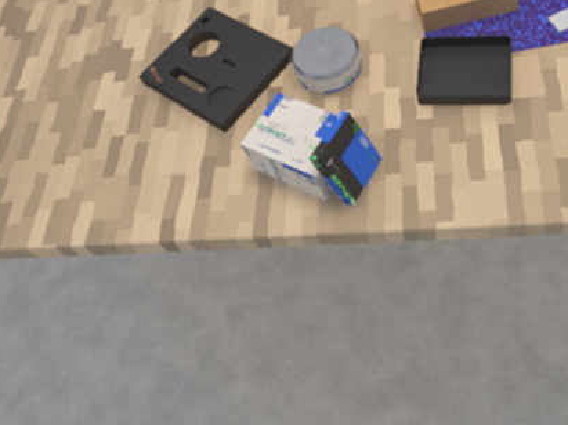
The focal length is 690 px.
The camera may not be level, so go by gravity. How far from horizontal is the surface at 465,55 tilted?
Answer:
0°
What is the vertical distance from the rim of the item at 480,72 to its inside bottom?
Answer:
0.7 inches
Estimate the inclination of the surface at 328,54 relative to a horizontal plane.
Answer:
0°
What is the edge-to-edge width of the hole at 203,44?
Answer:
1.7 inches
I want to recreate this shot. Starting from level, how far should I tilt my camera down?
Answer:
58°
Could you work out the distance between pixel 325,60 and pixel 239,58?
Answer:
4.8 inches
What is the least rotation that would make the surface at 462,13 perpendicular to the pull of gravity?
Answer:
90°
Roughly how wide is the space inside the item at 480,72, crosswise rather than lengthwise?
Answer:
3.4 inches
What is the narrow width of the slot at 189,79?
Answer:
0.6 inches
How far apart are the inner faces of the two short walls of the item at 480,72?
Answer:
4.1 inches
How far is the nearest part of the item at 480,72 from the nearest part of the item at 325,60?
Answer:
2.8 inches
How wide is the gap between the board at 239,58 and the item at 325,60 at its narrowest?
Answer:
0.4 inches
